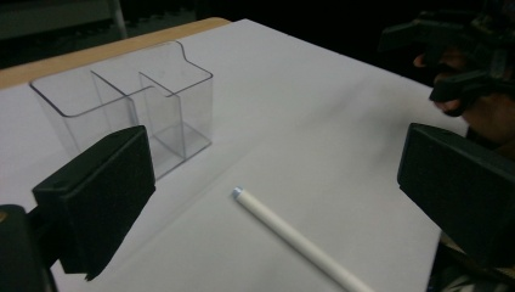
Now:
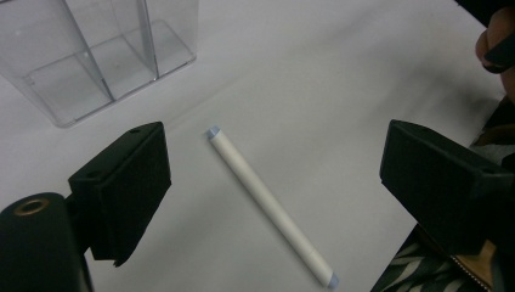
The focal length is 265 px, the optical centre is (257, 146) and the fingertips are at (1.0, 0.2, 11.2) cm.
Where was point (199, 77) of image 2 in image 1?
[217, 155]
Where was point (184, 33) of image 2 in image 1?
[200, 127]
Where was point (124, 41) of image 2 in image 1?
[156, 140]
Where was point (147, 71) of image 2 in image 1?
[176, 157]
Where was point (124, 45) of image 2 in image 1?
[156, 142]
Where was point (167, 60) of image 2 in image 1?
[189, 147]
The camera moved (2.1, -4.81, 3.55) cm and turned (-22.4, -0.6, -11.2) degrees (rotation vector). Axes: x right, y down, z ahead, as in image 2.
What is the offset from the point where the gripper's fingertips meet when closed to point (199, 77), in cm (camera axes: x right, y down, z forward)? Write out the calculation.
Match in image 1: (217, 155)
Lens distortion: small
Without the rotation = (217, 155) rotated by (22.4, 0.6, 11.2) degrees = (227, 39)
Parallax in y = 39 - 77 = -38 px
Pixels from centre = 39 - 146 = -107 px
Depth = (focal length * move down - pixels from centre * move ahead) / parallax = (265 * (-4.81) - (-107) * 3.55) / (-38) = (-1274.65 - (-379.85)) / (-38) = -894.8 / (-38) = 23.5 cm
Right of the camera = (x - centre x) * depth / focal length = (199 - 257) * 23.5 / 265 = -5.1 cm
Down from the camera = (y - centre y) * depth / focal length = (77 - 146) * 23.5 / 265 = -6.1 cm
From the fingertips = (right, down, depth) - fingertips = (-5.1, -6.1, 23.5) - (1.0, 0.2, 11.2) = (-6.1, -6.3, 12.3) cm
Between the fingers? no
